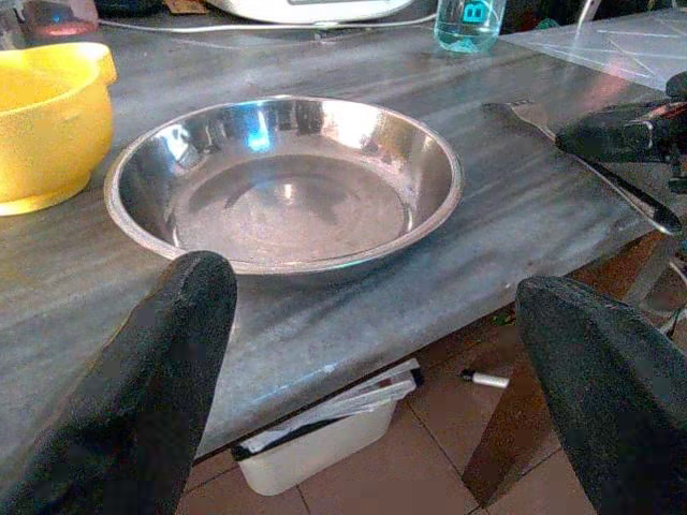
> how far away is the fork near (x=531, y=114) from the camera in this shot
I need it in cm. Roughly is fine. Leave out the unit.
33
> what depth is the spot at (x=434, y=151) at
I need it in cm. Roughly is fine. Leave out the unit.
23
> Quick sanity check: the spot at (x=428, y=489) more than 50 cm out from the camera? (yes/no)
Yes.
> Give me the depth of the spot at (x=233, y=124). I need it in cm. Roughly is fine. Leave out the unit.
25
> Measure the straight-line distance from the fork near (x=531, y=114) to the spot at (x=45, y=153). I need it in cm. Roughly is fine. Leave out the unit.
32
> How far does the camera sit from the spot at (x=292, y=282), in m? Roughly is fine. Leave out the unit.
0.16
